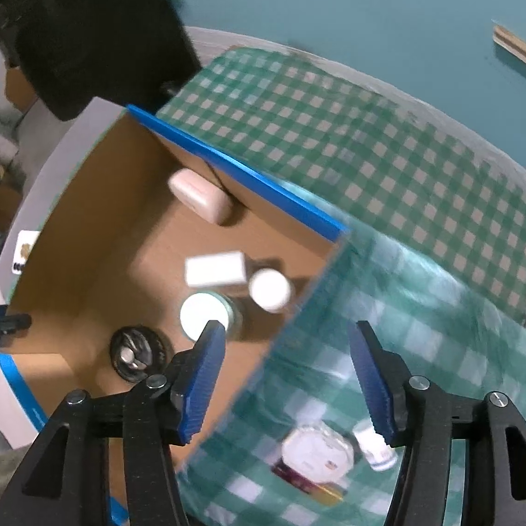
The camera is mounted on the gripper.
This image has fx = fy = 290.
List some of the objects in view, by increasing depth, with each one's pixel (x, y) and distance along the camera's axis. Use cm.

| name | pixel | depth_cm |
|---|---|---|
| small white bottle | [380, 456] | 19.8 |
| white lidded jar | [199, 308] | 20.6 |
| small white bottle | [271, 290] | 20.8 |
| black tape roll | [137, 353] | 23.8 |
| cardboard box | [111, 253] | 29.1 |

